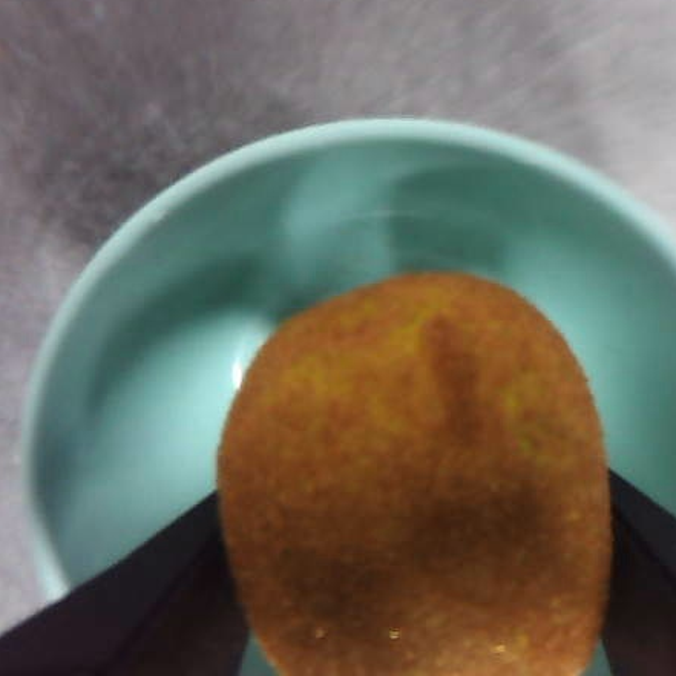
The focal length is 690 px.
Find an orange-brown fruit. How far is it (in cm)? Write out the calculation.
Pixel: (416, 475)
Edges: (219, 474), (606, 474)
Size in the image = 606 − 219 = 387 px
Actual size ≈ 4.9 cm
Depth = focal length × actual size / size in the image = 690 × 4.9 / 387 = 8.7 cm
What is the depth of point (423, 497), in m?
0.080
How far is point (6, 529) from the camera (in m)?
0.179
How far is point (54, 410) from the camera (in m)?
0.120
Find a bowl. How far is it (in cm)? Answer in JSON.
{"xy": [316, 212], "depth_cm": 13.4}
